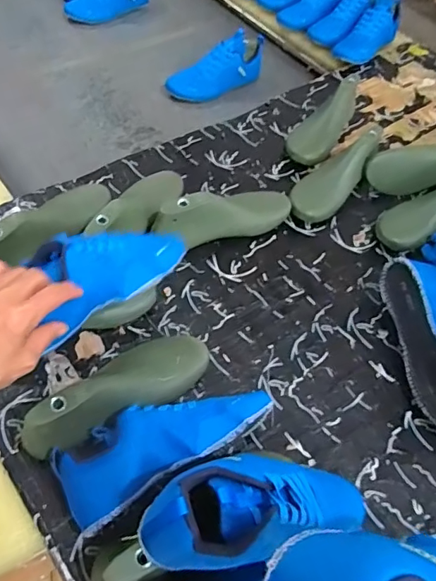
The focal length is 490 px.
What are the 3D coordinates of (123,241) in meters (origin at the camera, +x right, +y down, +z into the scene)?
(-0.101, -0.052, 0.514)

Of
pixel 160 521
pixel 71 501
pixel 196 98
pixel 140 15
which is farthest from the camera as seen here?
pixel 140 15

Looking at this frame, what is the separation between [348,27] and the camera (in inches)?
45.47

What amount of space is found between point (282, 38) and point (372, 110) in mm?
338

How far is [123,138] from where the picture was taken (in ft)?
3.184

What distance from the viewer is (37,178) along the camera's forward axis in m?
0.920

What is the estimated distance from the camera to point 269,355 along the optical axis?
65.2 centimetres

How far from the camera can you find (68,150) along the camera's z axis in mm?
950

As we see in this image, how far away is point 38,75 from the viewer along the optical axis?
103.3 centimetres

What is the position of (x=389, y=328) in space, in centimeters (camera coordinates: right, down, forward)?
(23.6, 5.2, 70.7)

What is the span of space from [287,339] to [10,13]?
1.089m

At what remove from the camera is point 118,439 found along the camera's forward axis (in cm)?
48.7

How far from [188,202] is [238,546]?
43.3 cm

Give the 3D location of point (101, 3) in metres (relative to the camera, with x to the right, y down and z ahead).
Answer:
(-0.290, -0.717, 1.188)

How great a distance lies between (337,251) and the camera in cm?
78.5

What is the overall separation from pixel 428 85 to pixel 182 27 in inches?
24.13

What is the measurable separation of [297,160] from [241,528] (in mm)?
635

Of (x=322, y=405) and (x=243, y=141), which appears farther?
(x=243, y=141)

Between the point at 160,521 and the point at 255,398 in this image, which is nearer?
the point at 160,521

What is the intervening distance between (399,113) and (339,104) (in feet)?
0.684

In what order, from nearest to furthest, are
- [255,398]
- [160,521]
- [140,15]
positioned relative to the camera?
1. [160,521]
2. [255,398]
3. [140,15]

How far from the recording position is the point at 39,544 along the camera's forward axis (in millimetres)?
494

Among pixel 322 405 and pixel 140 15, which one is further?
pixel 140 15
